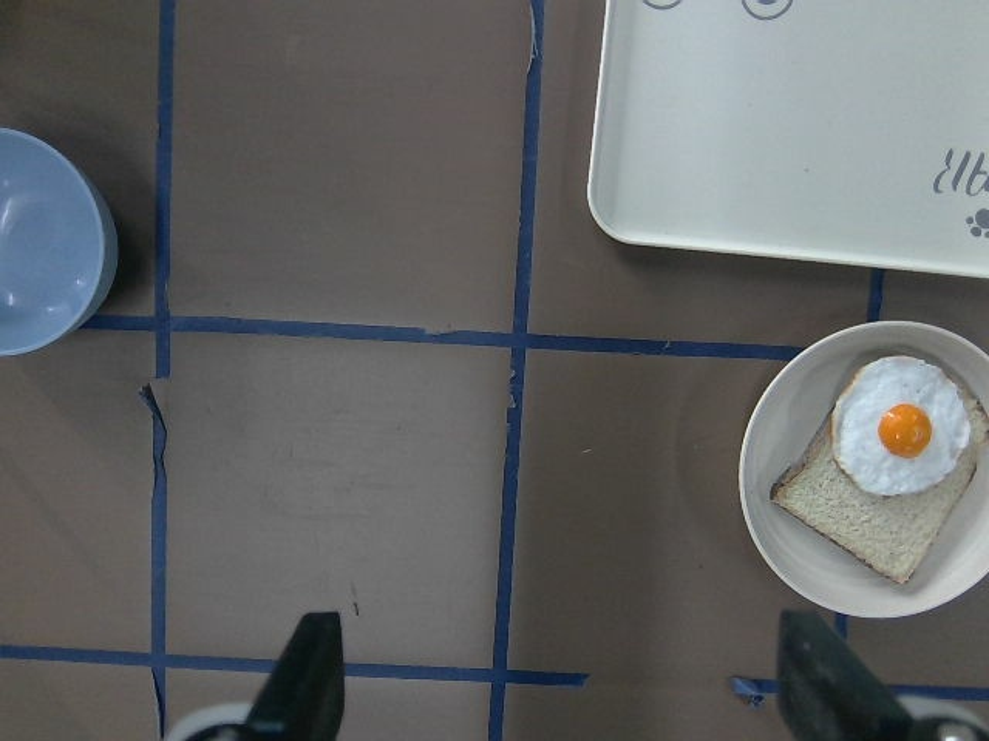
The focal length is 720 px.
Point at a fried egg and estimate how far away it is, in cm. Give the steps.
Position in the image: (901, 425)
Opposite edges: (849, 477), (948, 378)
Apparent span = √((948 − 849)² + (477 − 378)²) = 140 px
Actual span ≈ 9.1 cm
Distance from the camera = focal length × actual span ÷ apparent span = 720 × 9.1 ÷ 140 = 46.8 cm
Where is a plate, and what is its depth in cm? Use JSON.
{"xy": [795, 405], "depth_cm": 48.7}
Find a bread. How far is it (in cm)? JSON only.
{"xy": [887, 531], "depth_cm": 48.1}
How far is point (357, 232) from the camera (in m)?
0.48
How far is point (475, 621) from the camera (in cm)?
50.3
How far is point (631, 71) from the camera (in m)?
0.47
